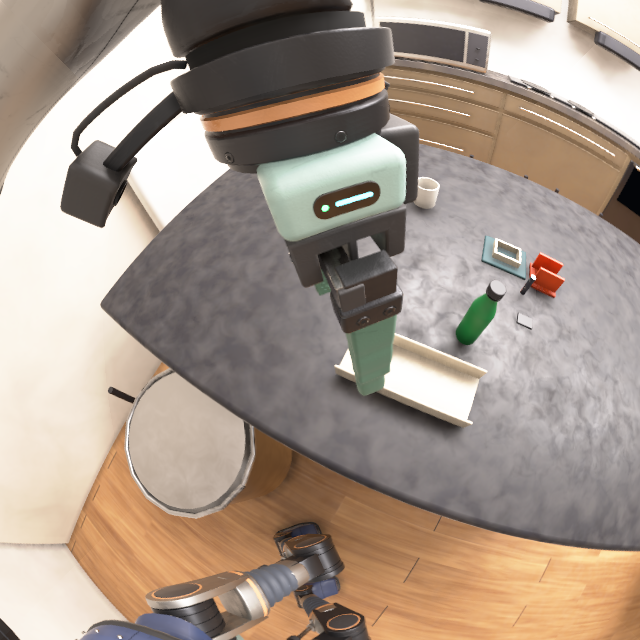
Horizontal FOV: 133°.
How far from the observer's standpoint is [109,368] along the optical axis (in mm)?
1024

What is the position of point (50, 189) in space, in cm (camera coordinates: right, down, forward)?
(-90.1, -43.6, 52.9)

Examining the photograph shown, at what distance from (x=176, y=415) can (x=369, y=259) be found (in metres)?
0.741

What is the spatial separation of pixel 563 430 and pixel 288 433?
1.538 feet

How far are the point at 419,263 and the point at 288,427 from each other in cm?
38.8

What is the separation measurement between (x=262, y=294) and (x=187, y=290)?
0.182 m

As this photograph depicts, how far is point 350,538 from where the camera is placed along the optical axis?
851mm

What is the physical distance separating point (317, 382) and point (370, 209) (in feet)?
1.222

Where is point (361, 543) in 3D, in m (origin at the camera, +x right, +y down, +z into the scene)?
(0.164, 0.885, 0.834)

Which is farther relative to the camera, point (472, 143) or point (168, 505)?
point (472, 143)

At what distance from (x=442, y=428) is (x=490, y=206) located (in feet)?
1.912

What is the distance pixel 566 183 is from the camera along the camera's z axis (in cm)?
138.3

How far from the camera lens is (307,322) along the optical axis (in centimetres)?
47.7

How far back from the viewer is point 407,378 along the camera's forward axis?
1.326 ft

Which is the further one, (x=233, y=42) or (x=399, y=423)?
(x=399, y=423)

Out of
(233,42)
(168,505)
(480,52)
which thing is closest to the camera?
(233,42)

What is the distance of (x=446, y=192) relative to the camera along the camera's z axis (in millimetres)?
630

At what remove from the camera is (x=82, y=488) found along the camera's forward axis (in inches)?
36.21

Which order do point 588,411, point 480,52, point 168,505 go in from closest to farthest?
point 588,411 < point 168,505 < point 480,52

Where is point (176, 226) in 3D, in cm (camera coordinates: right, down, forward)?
(-41.0, -26.7, 68.4)

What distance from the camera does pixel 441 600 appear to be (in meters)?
0.632

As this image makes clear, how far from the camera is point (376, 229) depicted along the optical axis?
0.080 m

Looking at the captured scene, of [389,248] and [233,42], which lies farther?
[389,248]
